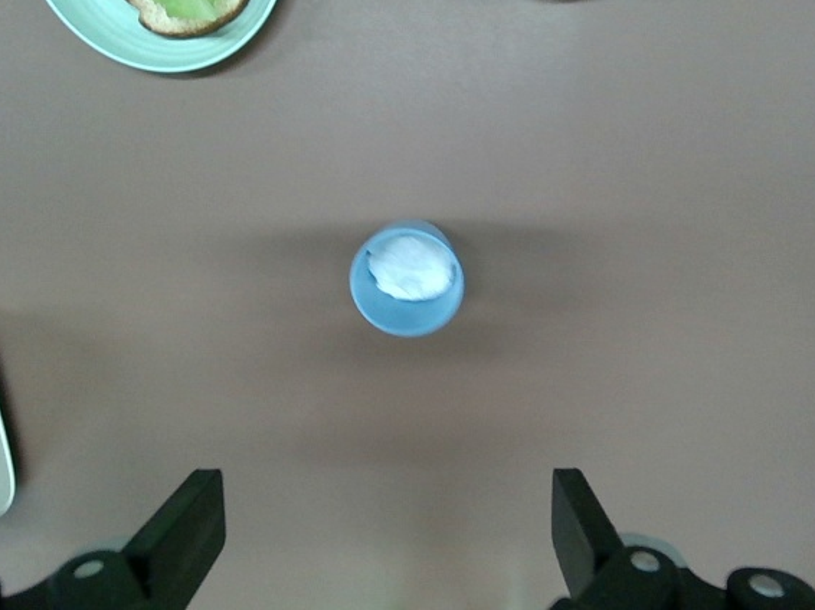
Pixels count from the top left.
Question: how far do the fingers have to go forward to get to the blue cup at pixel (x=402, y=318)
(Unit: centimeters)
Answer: 26.6 centimeters

